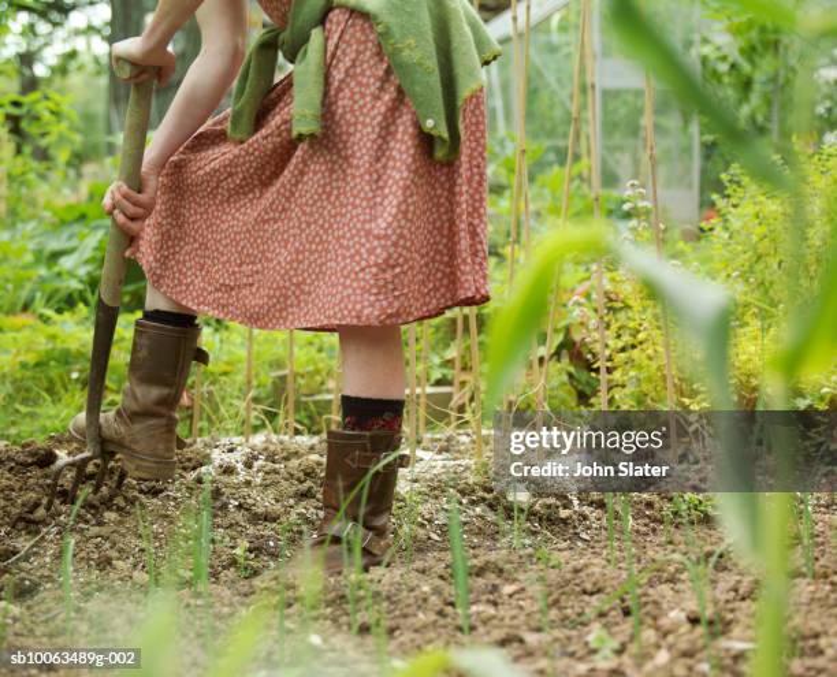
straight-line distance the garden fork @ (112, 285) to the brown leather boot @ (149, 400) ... 24.7 cm
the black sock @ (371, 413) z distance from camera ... 307.1 cm
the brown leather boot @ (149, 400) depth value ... 327.4 cm
